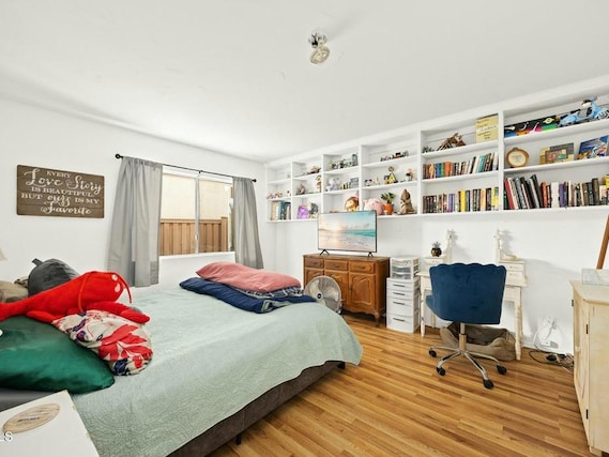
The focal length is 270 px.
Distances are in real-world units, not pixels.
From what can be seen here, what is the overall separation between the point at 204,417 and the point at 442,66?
274 cm

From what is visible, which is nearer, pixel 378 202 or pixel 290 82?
pixel 290 82

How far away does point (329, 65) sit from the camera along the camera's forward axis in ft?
6.71

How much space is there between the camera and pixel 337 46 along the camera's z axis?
5.99 feet

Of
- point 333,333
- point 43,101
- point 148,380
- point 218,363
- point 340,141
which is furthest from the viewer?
point 340,141

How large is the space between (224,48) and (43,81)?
5.51ft

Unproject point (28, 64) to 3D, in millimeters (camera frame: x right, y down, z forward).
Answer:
(-2068, -1229, 2057)

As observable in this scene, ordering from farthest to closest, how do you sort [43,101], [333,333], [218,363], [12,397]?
[43,101]
[333,333]
[218,363]
[12,397]

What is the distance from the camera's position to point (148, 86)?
91.5 inches

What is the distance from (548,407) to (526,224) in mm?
1685

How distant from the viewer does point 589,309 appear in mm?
1375

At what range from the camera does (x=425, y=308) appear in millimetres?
3135

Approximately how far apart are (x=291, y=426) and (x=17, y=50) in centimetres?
311

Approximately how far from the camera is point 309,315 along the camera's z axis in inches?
80.0

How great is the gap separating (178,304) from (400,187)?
2970 mm

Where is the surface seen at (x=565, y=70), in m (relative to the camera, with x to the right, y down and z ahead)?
(2.07, -1.25, 2.08)

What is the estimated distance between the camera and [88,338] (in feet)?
3.80

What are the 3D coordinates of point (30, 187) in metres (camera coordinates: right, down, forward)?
(-2.71, -0.40, 2.71)

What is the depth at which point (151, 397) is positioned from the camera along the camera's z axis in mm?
1111

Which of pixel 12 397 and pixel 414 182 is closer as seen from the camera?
pixel 12 397

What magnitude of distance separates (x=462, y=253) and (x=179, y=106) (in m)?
3.46

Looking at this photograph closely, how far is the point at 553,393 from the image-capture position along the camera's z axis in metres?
1.91
